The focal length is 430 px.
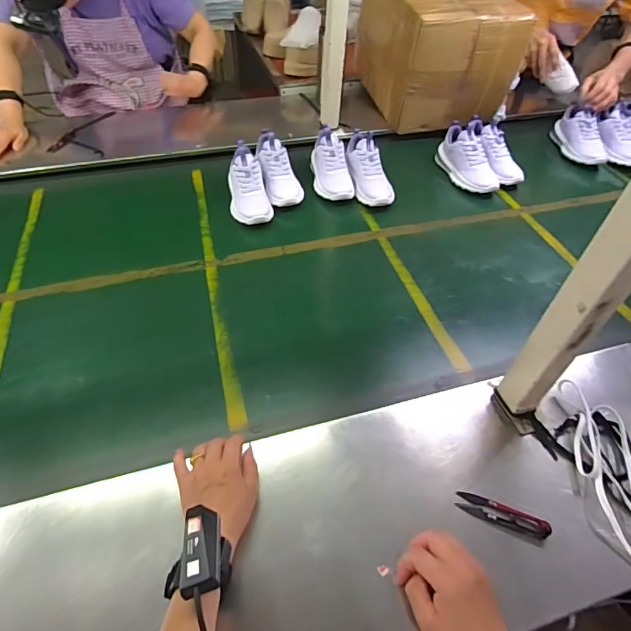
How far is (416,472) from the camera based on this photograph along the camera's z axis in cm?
55.1

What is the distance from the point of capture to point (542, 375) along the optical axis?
0.526 meters

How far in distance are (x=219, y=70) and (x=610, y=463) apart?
7.989ft

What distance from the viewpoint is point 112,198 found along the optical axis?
3.482ft

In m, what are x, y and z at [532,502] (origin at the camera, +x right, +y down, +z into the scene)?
(0.263, 0.224, 0.546)

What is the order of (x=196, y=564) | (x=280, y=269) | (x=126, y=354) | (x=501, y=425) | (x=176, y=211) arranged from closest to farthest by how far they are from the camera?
(x=196, y=564), (x=501, y=425), (x=126, y=354), (x=280, y=269), (x=176, y=211)

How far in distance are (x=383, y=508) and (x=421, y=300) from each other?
37.0 cm

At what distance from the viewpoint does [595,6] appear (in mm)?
1062

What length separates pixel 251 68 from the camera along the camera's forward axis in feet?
5.895

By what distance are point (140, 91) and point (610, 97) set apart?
1257 mm

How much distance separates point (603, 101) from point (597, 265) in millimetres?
872

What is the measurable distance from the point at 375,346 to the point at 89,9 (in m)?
1.130

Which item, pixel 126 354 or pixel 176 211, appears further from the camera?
pixel 176 211

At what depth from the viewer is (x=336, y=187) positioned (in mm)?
936

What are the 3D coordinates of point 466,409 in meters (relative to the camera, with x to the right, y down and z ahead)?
(0.210, 0.129, 0.617)

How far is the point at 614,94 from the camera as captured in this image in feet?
3.291

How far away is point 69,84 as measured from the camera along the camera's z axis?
1.206 metres

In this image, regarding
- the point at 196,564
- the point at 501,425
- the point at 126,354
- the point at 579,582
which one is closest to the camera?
the point at 196,564

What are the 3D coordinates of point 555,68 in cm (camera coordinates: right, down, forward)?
(60.0, -61.8, 103.9)

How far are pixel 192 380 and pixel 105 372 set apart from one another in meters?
0.135

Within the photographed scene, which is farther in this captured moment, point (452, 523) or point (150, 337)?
point (150, 337)

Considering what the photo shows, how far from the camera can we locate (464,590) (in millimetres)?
429

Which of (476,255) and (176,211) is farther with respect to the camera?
(176,211)
